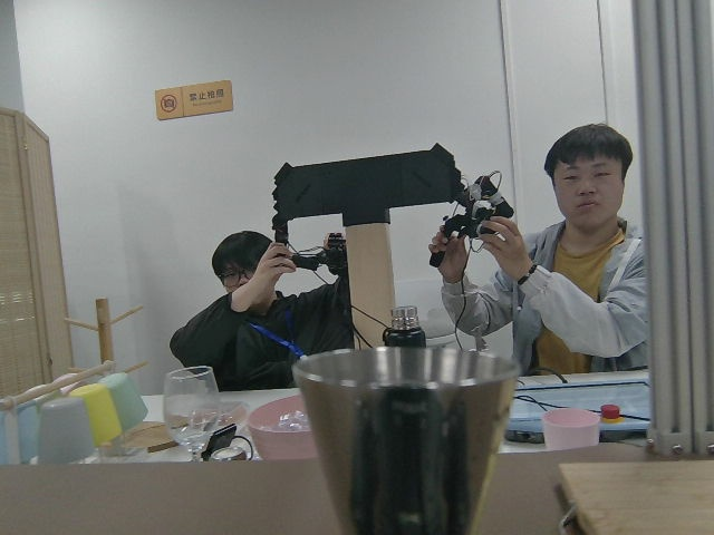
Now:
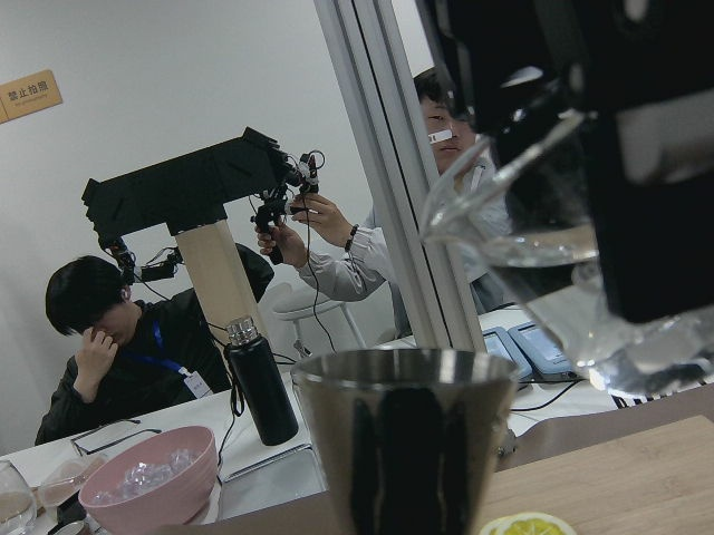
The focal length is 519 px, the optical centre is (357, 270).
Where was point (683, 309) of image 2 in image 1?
out of view
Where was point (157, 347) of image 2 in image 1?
[287, 330]
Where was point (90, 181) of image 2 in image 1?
[286, 164]
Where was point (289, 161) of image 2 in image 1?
[462, 181]
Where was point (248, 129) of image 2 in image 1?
[437, 145]
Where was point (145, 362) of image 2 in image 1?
[271, 344]
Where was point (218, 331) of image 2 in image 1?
[363, 320]
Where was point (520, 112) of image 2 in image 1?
out of view
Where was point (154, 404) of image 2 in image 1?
[273, 381]
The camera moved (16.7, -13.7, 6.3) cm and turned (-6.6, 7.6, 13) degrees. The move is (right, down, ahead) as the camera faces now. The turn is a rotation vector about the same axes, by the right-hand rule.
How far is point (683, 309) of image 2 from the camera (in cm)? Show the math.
In image 1: out of view, so can't triangulate
Depth by eye ≈ 11.0 cm
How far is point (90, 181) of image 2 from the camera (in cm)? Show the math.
In image 1: (286, 164)
Lens distortion: small
Corrected for the turn = (286, 164) rotated by (6.6, -7.6, -13) degrees = (181, 124)
Parallax in x = 181 − 90 = 91 px
Pixels from centre = 181 − 357 = -176 px
Depth = (focal length × move right − pixels from centre × move ahead) ÷ parallax = (519 × 16.7 − (-176) × 6.3) ÷ 91 = (8667.3 − (-1108.8)) ÷ 91 = 9776.1 ÷ 91 = 107.4 cm
